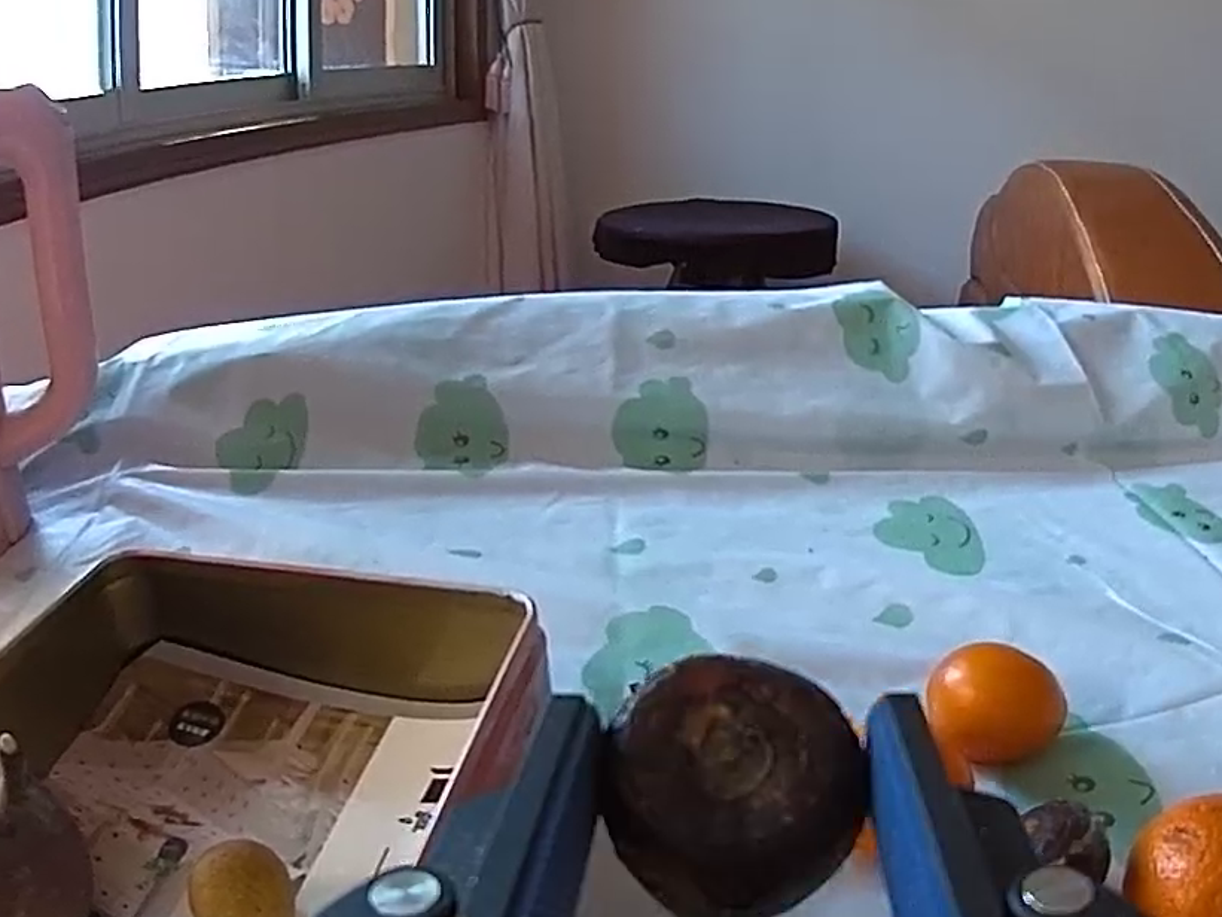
(1) relative to the small yellow fruit located at (241, 890), is the brown stemmed fruit located at (0, 865) left or right in the picture?
(A) right
(B) left
Solution: B
(2) Quick one: in the image, is the open metal tin located at (313, 612) right of the dark brown round fruit located at (733, 791) or left of it?
(A) left
(B) right
Solution: A
(3) In this wrist-camera shot, is the open metal tin located at (313, 612) to the right or the left of the smaller orange located at (993, 701)?
(A) left
(B) right
Solution: A
(4) Toward the dark small fruit located at (1064, 835): must the small yellow fruit located at (241, 890) shift left or right in the frame?
(A) left
(B) right
Solution: B
(5) Looking from the small yellow fruit located at (241, 890) in the image, is the open metal tin located at (313, 612) up or down?
(A) down
(B) up
Solution: B
(6) Measured from the camera, is the dark brown round fruit located at (733, 791) farther or closer than the dark small fruit located at (1064, 835)?
(A) farther
(B) closer
Solution: B
